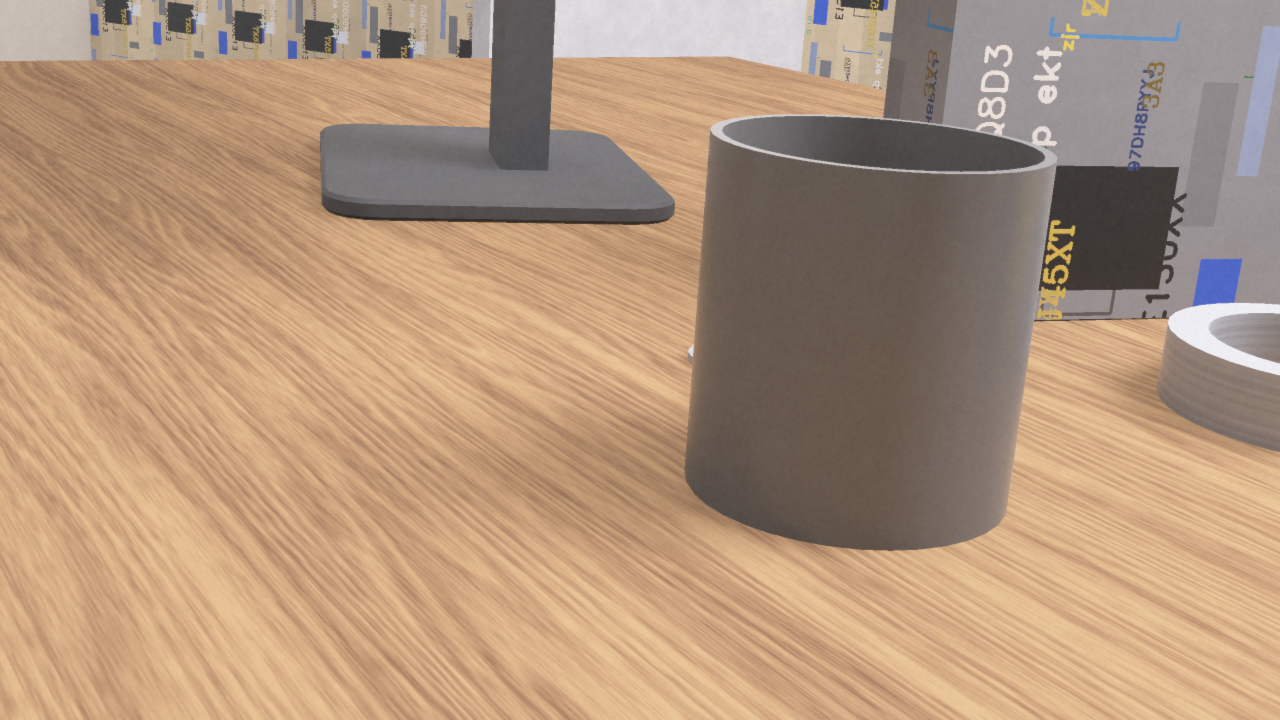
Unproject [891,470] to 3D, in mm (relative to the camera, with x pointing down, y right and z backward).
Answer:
(27, 62, -377)

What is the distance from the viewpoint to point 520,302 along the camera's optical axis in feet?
1.917

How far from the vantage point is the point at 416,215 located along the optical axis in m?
0.705

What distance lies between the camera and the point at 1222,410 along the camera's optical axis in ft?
1.589

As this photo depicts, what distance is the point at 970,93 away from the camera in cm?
56.6

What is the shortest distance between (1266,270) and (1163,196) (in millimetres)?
62

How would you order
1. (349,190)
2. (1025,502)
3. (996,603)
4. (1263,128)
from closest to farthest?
(996,603)
(1025,502)
(1263,128)
(349,190)

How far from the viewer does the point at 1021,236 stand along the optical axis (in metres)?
0.372

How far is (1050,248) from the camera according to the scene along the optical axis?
596mm

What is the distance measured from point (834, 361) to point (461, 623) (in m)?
0.110

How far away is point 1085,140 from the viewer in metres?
0.585

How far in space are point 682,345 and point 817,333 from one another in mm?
176

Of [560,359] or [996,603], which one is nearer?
[996,603]

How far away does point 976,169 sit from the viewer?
42.6 centimetres

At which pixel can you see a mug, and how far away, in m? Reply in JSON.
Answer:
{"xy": [864, 326], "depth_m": 0.366}

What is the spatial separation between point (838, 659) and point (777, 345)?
0.084m

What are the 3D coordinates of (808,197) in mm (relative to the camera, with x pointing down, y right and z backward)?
(-38, 40, -362)

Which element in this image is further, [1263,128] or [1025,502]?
[1263,128]
